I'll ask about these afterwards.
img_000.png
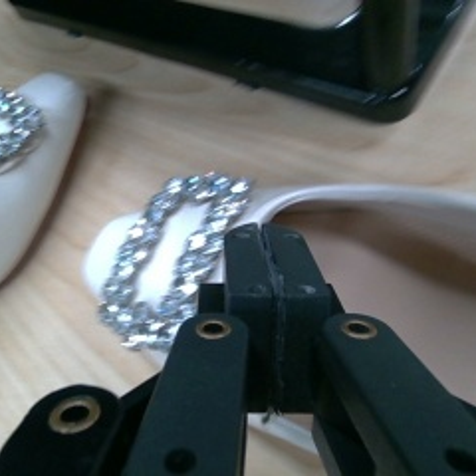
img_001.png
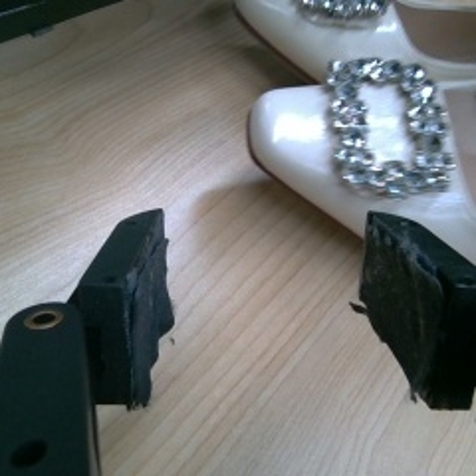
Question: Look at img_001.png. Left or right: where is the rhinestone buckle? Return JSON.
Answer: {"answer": "right"}

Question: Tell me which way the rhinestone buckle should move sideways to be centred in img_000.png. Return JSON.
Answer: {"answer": "right"}

